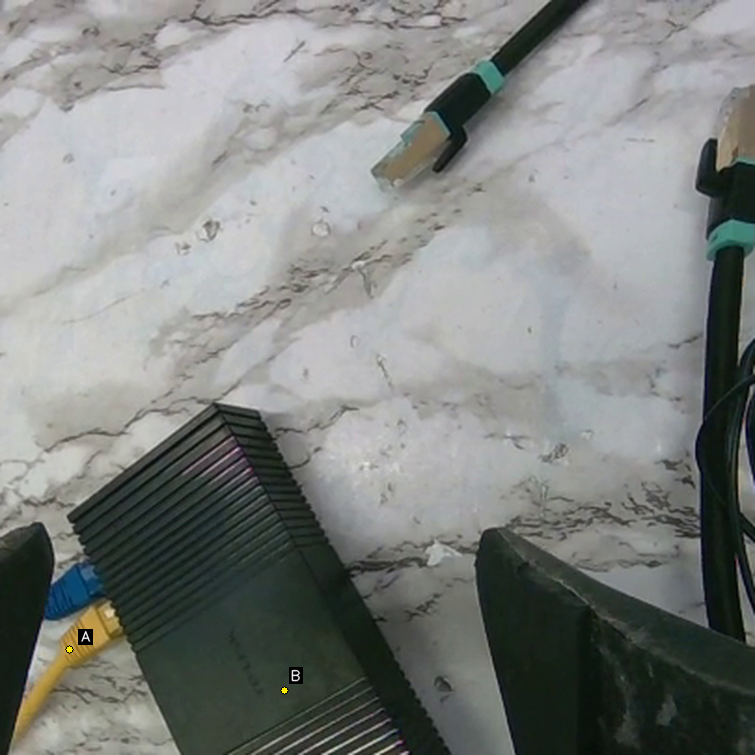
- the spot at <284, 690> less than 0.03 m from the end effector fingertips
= nope
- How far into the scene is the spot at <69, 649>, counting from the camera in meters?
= 0.246
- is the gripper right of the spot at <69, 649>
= yep
